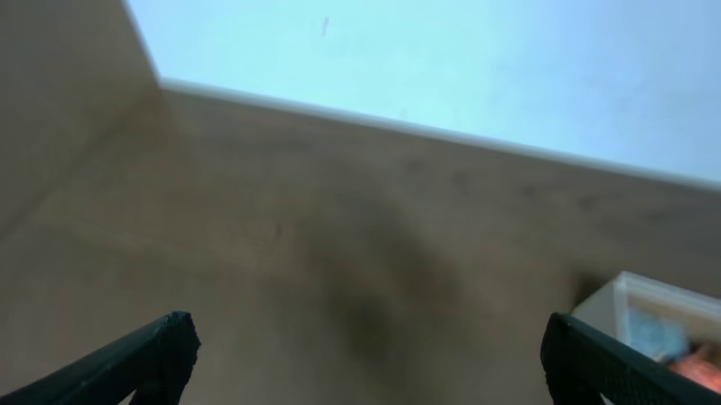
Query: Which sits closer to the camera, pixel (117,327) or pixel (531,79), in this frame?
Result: pixel (117,327)
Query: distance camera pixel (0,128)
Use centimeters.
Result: 47.0
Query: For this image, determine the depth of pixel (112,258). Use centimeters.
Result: 47.6
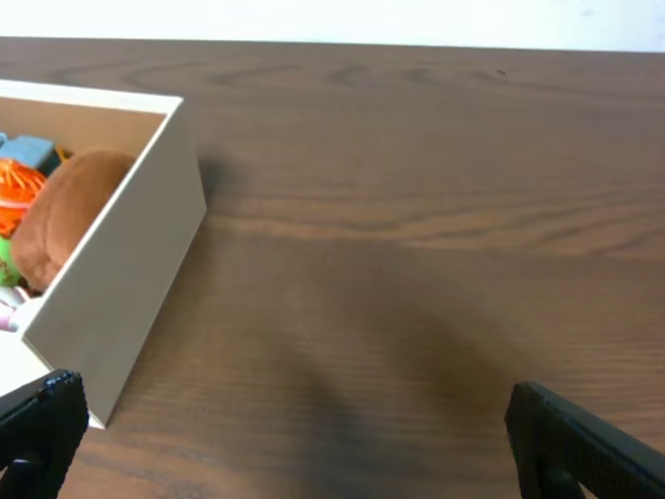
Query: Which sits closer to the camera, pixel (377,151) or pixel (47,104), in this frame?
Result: pixel (47,104)
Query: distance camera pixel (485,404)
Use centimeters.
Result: 27.1
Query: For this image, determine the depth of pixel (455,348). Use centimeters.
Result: 29.4
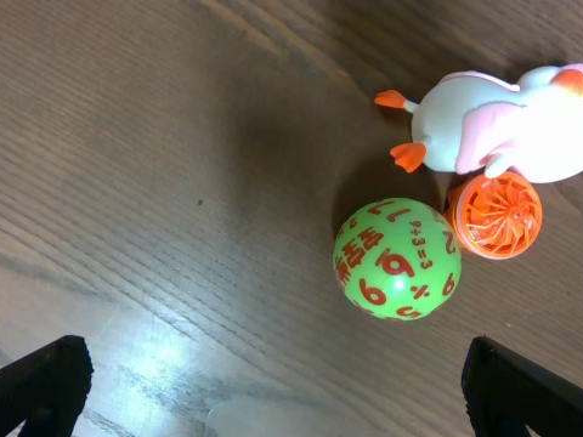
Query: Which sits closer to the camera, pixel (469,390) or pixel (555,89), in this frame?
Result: pixel (469,390)
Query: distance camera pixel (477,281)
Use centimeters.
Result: 26.1
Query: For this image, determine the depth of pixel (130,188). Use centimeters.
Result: 23.6
